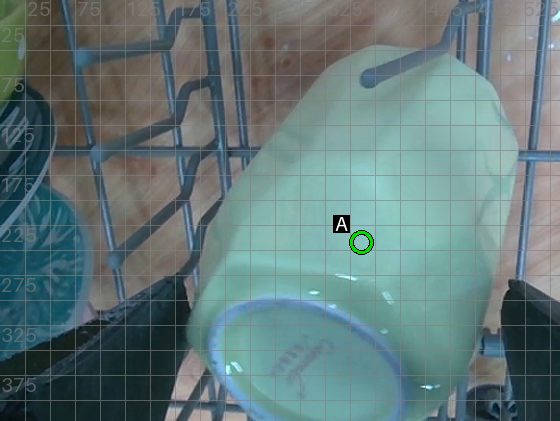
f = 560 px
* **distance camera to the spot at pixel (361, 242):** 4.4 inches
